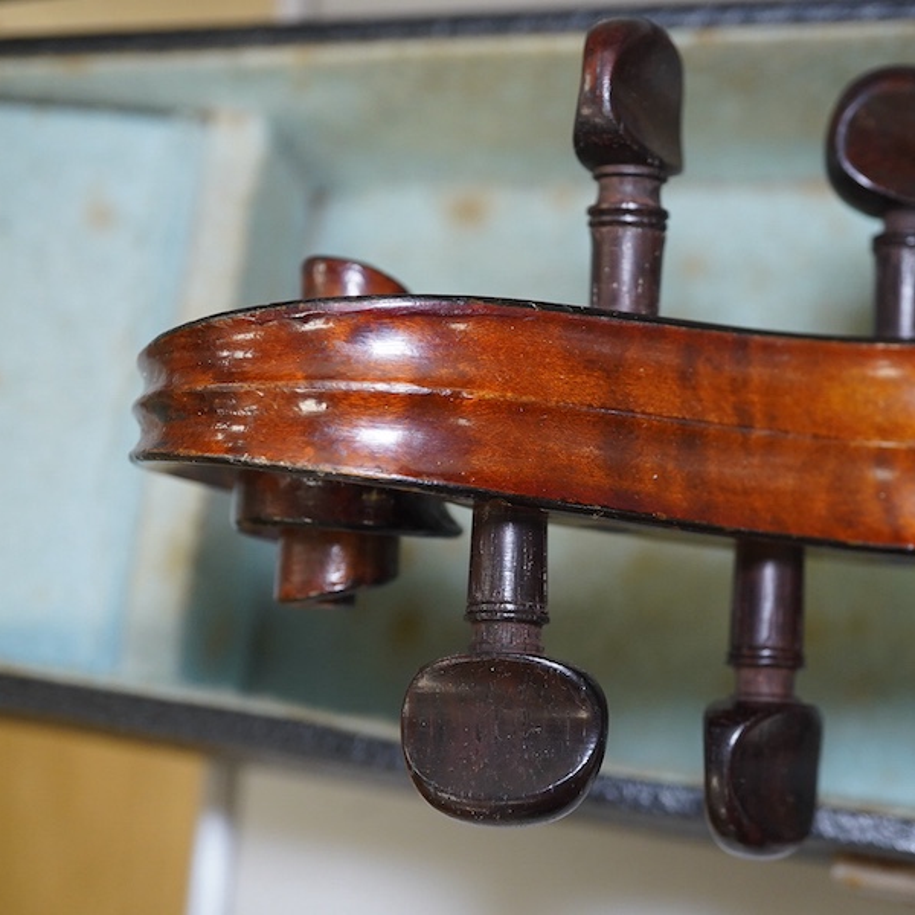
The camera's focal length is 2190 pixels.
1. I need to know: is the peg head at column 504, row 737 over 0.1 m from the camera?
Yes
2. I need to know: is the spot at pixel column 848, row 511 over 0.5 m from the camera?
No
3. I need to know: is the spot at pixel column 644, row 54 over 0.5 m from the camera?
No
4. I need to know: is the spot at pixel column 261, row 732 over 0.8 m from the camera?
No
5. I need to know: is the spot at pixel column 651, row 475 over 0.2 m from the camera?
Yes
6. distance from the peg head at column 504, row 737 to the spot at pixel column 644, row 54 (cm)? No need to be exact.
It's about 9 cm.
